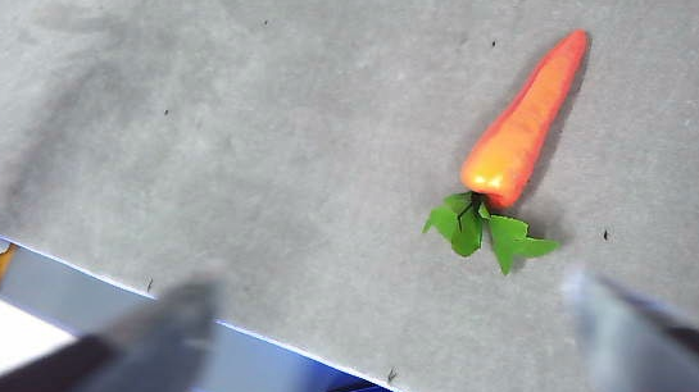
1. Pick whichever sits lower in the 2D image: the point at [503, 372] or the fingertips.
the point at [503, 372]
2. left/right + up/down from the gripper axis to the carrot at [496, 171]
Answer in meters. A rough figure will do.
right by 0.06, down by 0.06
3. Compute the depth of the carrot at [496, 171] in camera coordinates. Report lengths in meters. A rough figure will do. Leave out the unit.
0.36
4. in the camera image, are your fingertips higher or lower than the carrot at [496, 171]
lower
